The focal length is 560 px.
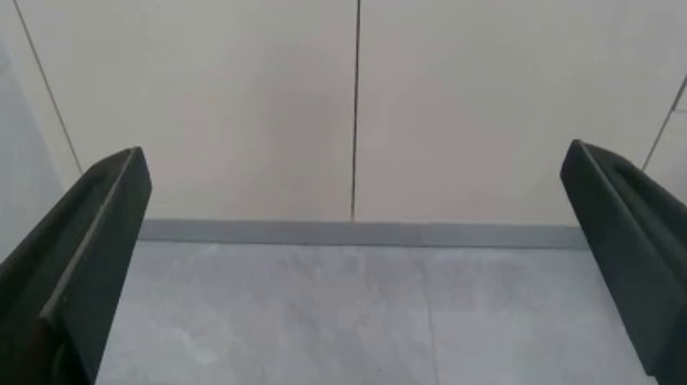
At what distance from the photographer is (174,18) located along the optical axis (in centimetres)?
64.7

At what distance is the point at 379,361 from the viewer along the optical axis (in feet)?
2.804

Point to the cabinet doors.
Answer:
[364, 28]

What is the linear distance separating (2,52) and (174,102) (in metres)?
0.212

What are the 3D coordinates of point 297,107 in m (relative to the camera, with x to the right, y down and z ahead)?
(-0.063, -0.114, 0.742)

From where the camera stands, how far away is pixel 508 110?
0.752 m

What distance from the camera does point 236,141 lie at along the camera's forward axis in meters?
0.780

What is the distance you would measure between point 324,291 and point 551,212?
384 mm

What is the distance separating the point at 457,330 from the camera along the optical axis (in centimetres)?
89.6

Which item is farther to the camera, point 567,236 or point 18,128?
point 567,236

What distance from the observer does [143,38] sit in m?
0.665

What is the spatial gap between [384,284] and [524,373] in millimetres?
253

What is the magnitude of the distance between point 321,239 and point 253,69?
0.387 meters

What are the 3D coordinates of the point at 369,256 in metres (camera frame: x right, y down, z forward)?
(0.043, 0.111, 0.985)

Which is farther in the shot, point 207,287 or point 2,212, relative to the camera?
point 207,287

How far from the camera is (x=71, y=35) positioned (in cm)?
65.8

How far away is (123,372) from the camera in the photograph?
81.7 cm
